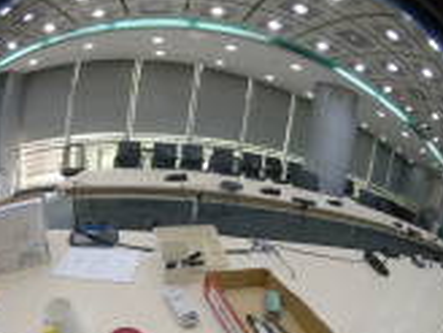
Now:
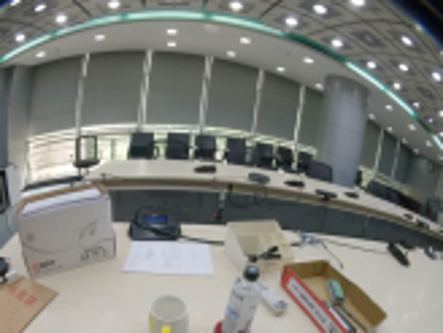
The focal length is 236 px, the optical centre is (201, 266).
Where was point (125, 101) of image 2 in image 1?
[114, 110]
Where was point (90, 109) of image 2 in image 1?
[79, 118]
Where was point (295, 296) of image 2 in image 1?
[215, 308]
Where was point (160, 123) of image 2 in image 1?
[148, 132]
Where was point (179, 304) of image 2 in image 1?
[67, 306]
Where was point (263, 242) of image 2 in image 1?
[191, 248]
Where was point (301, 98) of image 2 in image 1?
[292, 108]
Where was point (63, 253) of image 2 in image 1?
[3, 256]
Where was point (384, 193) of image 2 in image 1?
[374, 202]
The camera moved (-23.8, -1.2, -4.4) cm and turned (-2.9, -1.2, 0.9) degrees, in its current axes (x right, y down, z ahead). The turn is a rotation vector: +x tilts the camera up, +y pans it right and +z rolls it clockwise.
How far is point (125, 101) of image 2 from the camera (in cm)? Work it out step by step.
Match in image 1: (114, 110)
Lens distortion: too large to triangulate
Depth: about 383.4 cm
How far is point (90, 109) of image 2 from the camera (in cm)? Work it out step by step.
Match in image 1: (79, 118)
Lens distortion: too large to triangulate
Depth: about 367.2 cm
